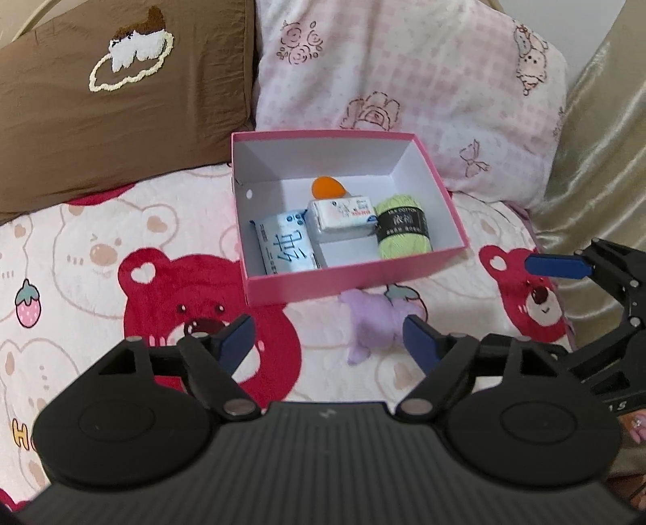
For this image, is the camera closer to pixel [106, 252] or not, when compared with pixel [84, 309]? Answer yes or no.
No
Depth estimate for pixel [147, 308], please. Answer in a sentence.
The camera is 13 inches from pixel [147, 308].
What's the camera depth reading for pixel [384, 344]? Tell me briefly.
Around 14 inches.
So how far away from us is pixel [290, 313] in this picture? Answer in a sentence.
It's roughly 15 inches from the lens.
